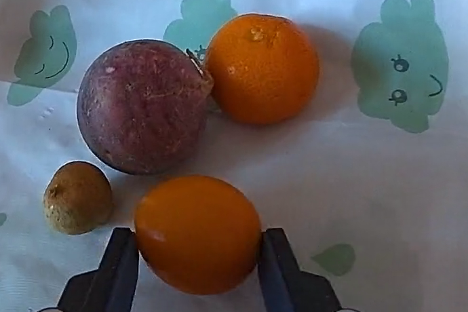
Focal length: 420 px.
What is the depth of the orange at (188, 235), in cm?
11.5
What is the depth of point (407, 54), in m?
0.163
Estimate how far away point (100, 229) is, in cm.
15.2
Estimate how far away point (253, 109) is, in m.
0.158
